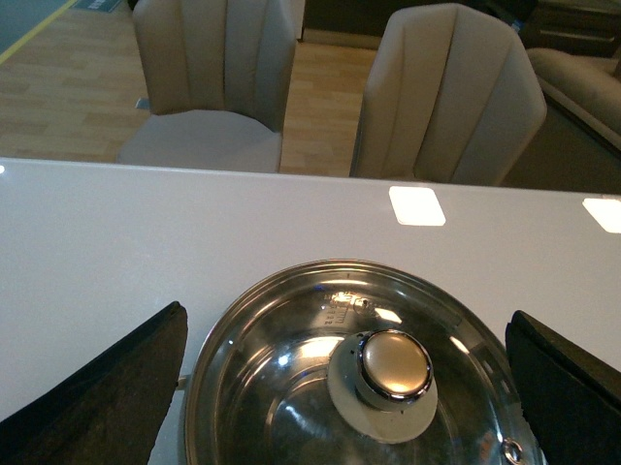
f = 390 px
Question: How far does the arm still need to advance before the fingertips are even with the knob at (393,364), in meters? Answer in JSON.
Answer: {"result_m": 0.076}

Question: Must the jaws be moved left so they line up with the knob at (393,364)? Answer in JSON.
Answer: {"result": false}

